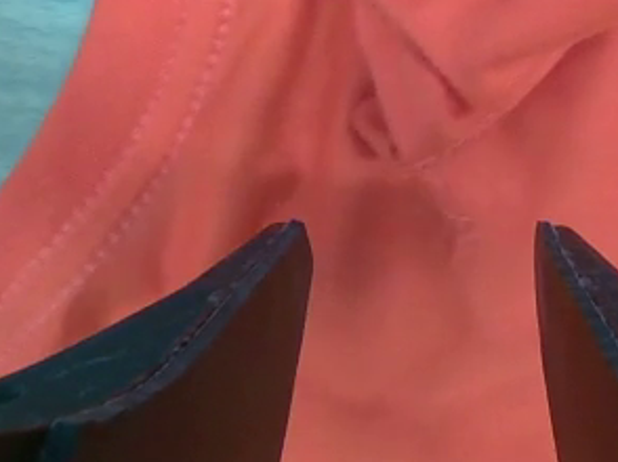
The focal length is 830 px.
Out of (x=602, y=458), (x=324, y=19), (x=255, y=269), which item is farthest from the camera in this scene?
(x=324, y=19)

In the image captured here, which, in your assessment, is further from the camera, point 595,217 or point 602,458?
point 595,217

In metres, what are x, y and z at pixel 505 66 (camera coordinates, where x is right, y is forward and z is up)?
(0.038, 0.153, 0.032)

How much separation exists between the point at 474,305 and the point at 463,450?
0.036 m

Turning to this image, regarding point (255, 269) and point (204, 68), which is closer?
point (255, 269)

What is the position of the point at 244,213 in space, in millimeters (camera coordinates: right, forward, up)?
(-13, 186, 4)

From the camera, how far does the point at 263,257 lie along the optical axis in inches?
5.06

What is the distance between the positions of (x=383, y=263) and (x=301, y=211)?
2.2cm

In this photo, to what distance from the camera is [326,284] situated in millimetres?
187

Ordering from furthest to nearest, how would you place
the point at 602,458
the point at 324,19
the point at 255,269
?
the point at 324,19
the point at 255,269
the point at 602,458

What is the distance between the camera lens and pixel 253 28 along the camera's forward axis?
0.176 m

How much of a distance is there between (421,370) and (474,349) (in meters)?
0.013

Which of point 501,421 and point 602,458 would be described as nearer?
point 602,458

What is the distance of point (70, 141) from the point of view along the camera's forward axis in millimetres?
184

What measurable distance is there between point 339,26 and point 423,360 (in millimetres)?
78

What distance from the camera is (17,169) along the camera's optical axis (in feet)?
0.601

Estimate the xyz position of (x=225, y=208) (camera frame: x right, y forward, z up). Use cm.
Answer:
(-1.7, 18.5, 0.5)

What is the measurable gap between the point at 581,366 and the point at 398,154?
0.076m

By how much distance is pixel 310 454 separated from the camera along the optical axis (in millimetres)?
197

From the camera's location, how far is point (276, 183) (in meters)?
0.186

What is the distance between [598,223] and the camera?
0.602ft

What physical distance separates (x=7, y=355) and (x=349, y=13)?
0.101 m

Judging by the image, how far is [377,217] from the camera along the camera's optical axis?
7.26 inches
